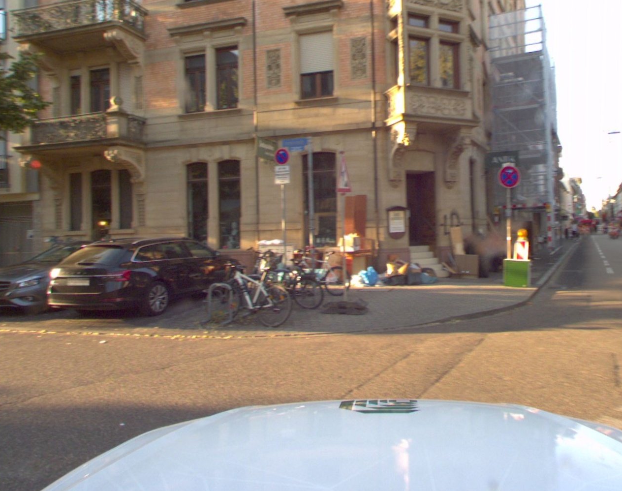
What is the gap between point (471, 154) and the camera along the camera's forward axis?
52.4 ft

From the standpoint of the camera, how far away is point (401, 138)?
13.1 m

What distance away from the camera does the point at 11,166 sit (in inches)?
744

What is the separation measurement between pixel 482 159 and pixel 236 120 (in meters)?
9.10

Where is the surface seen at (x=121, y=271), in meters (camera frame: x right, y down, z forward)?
(-3.28, 0.44, 9.05)

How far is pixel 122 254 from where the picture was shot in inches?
370

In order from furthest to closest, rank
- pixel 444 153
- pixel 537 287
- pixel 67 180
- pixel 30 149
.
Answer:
pixel 67 180, pixel 30 149, pixel 444 153, pixel 537 287

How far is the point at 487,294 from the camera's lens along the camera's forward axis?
1039 cm

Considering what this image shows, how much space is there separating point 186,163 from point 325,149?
5058mm

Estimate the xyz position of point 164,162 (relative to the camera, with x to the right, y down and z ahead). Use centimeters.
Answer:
(-483, -282, 1684)

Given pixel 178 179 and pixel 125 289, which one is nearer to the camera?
pixel 125 289

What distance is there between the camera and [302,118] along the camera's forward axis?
48.2 ft

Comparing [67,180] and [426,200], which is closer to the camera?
[426,200]

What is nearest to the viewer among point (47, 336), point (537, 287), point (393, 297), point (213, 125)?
point (47, 336)

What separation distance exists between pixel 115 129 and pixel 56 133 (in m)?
2.44

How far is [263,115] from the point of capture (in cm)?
1524

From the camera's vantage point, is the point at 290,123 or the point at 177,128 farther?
the point at 177,128

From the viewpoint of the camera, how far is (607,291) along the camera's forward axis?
34.6ft

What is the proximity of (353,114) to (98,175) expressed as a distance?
12144mm

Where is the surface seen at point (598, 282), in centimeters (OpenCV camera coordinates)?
(800, 103, 1238)

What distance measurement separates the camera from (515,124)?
1837 centimetres

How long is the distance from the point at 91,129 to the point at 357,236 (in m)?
9.52

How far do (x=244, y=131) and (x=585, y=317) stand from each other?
37.9 ft
